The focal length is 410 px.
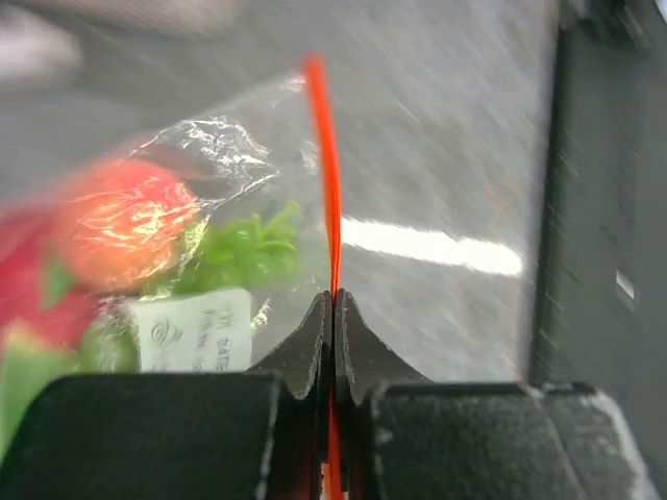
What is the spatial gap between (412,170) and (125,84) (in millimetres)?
220

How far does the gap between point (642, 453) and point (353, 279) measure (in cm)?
26.2

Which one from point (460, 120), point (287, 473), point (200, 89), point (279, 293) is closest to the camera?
point (287, 473)

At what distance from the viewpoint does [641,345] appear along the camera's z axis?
32.5 centimetres

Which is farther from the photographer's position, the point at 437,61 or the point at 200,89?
the point at 437,61

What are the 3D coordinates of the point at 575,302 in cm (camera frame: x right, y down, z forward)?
(18.8, 4.0, 32.2)

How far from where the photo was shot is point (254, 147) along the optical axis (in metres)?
0.303

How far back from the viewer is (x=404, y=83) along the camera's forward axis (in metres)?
0.327

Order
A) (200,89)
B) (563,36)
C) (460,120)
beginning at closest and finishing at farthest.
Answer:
(200,89) < (460,120) < (563,36)

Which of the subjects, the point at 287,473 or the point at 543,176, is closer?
the point at 287,473

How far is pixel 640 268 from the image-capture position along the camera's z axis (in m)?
0.334

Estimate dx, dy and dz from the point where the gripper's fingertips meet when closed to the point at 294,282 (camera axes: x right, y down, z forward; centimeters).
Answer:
(-2.9, 0.3, 13.4)

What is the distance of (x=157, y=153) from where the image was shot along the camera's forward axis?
0.288 meters

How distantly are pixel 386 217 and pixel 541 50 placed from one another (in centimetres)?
20.9

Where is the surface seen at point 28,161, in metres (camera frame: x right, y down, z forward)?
(-0.212, -0.061, 0.276)

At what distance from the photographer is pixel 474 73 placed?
0.338 meters

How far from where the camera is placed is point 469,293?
1.020 ft

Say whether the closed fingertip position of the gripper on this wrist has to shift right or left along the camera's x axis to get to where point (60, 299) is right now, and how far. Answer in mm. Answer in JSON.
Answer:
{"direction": "left", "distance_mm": 157}

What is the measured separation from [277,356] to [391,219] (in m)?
0.231

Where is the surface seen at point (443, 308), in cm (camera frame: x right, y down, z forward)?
(7.8, 4.3, 30.6)

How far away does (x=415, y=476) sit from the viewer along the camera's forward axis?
29mm

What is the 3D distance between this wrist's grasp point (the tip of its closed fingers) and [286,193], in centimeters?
16.8

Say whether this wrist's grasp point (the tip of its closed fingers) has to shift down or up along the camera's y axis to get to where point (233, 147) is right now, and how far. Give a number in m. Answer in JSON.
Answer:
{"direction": "up", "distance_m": 0.096}

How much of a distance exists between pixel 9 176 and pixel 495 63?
377mm

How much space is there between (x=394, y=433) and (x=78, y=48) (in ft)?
1.185

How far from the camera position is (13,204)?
0.886 feet

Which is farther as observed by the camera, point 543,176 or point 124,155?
point 543,176
